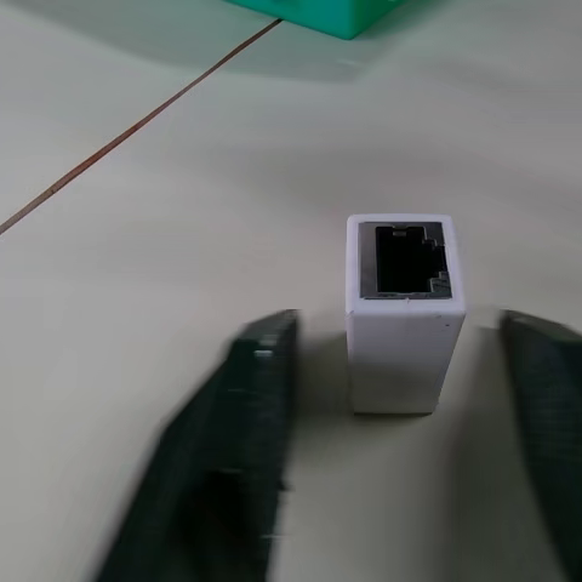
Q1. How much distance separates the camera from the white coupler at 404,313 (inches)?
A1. 2.9 in

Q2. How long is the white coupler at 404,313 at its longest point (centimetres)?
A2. 3.8 cm

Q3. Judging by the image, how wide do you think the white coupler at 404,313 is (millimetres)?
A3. 18 mm

